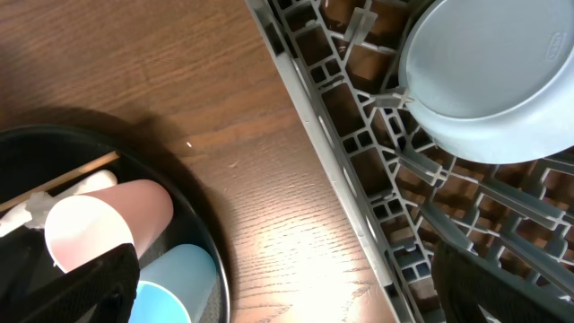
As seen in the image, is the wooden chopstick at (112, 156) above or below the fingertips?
above
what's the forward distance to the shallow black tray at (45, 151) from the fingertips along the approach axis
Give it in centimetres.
20.9 cm
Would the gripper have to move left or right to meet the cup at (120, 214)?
left
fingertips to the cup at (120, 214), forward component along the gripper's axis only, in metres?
0.106 m
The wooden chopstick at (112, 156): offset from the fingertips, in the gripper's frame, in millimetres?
left: 173 mm; down: 46 mm; forward: 192 mm
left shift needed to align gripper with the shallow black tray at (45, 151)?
yes
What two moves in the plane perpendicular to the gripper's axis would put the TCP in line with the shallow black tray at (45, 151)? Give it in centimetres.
left: 25.6 cm; down: 4.8 cm
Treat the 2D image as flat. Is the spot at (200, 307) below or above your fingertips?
below
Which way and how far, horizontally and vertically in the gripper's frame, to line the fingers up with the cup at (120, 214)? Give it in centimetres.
left: 12.2 cm; down: 5.5 cm
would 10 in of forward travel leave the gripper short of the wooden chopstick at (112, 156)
no
